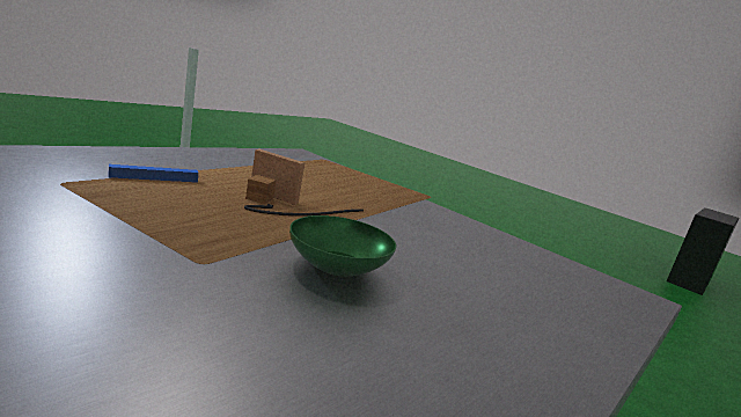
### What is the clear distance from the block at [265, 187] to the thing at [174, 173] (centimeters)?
10

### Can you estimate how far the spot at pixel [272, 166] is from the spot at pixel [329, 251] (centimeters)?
25

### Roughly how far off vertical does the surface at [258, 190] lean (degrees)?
0

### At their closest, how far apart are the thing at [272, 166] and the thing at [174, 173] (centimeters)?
9

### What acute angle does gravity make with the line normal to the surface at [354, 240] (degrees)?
46

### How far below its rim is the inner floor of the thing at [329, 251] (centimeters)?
4

